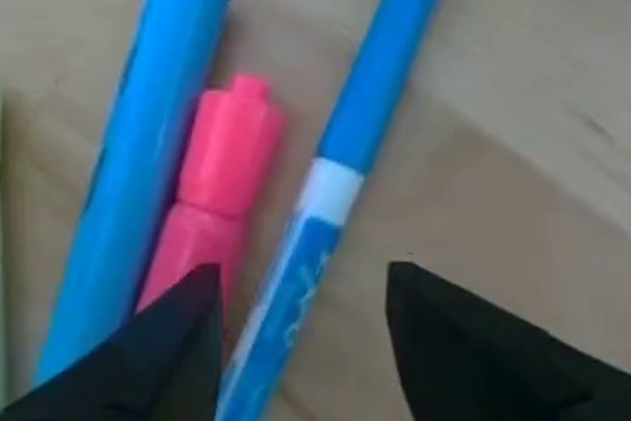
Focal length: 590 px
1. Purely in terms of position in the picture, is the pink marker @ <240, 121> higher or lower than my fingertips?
Higher.
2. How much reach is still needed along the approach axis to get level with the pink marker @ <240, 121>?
2.1 cm.
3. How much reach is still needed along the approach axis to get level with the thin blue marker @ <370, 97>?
2.3 cm.
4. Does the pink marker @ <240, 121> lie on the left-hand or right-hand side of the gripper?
Left.
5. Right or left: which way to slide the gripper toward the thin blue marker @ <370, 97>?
Right.
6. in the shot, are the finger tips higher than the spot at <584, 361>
Yes.
